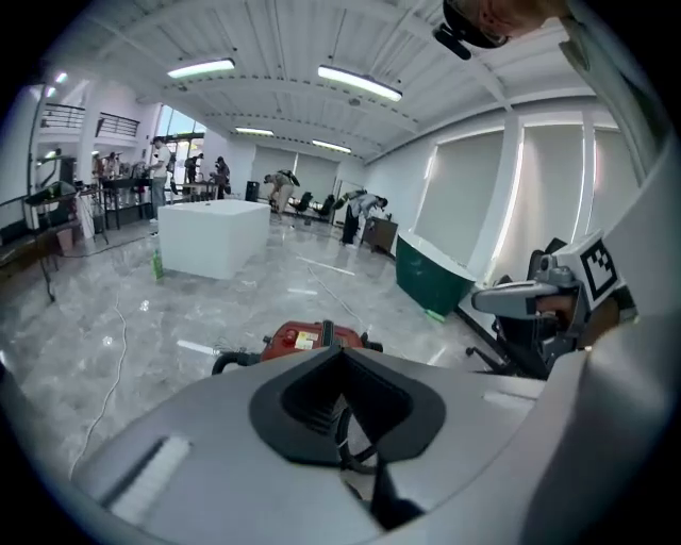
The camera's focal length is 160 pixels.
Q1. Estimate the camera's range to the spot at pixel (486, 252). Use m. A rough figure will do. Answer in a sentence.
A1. Along the camera's viewing axis, the spot at pixel (486, 252) is 1.51 m out.

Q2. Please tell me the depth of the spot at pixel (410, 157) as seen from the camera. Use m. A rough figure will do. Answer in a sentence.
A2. From the viewpoint of this photo, the spot at pixel (410, 157) is 3.15 m away.

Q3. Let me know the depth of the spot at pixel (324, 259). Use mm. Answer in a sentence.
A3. The estimated depth of the spot at pixel (324, 259) from the camera is 2346 mm.

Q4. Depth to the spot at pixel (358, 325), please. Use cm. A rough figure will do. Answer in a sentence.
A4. Along the camera's viewing axis, the spot at pixel (358, 325) is 117 cm out.

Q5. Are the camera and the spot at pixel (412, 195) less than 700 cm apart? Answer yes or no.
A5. Yes.

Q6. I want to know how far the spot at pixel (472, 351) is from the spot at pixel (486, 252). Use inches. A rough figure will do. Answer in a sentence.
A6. The spot at pixel (486, 252) lies at a distance from the spot at pixel (472, 351) of about 47 in.

